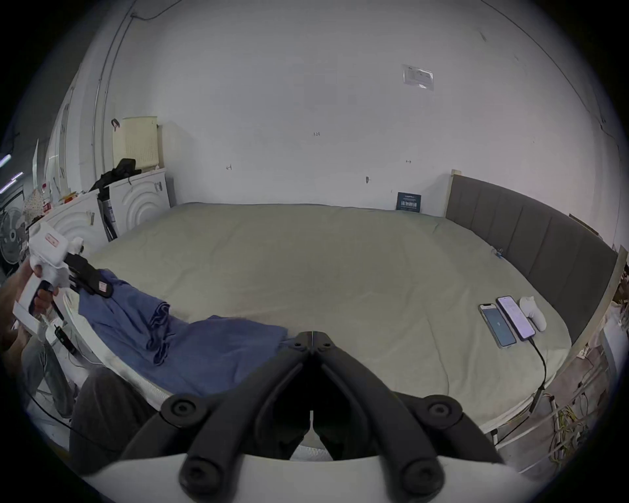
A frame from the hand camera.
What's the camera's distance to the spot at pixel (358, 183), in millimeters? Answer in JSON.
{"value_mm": 1132}

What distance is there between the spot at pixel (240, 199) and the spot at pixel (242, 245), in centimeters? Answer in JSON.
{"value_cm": 79.9}

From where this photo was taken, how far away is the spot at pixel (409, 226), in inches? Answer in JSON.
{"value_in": 32.5}

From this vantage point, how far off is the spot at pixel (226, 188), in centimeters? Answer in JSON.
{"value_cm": 123.4}

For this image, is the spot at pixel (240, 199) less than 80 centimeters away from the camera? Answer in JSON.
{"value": false}

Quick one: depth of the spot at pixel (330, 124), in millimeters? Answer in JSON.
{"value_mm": 975}

